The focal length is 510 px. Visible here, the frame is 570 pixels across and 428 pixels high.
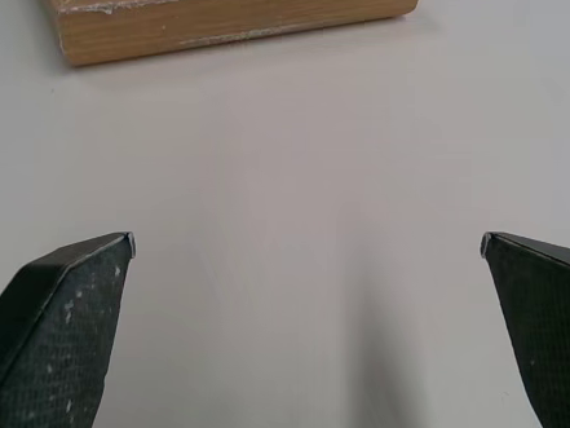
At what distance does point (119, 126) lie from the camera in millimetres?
171

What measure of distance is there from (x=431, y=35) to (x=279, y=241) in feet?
0.507

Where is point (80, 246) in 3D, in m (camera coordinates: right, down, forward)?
(-0.035, 0.006, 0.087)

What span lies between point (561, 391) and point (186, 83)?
0.160 meters

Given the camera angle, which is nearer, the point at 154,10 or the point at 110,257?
the point at 110,257

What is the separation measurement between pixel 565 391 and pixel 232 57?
0.567 ft

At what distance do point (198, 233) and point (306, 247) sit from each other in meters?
0.031

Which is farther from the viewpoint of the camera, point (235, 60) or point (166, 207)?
point (235, 60)

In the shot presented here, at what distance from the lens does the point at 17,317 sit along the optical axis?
0.210ft

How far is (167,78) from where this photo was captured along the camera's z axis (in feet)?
0.632

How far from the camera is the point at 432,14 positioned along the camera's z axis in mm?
259

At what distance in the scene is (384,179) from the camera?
0.171m

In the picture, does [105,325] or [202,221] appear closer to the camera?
[105,325]

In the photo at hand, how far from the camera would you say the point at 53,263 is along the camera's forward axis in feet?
0.247

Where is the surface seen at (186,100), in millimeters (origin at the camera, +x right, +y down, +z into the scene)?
(-36, -42, 187)

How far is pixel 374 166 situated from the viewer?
0.575ft

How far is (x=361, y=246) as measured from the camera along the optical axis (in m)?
0.150

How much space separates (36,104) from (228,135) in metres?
0.067

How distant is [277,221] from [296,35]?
11.2 cm

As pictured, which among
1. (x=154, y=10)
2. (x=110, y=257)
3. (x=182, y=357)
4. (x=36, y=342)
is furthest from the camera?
(x=154, y=10)

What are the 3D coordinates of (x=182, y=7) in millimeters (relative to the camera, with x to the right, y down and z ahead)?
(-37, -75, 182)

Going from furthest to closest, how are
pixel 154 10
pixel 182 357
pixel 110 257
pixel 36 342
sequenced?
pixel 154 10 → pixel 182 357 → pixel 110 257 → pixel 36 342

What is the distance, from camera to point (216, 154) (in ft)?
0.555
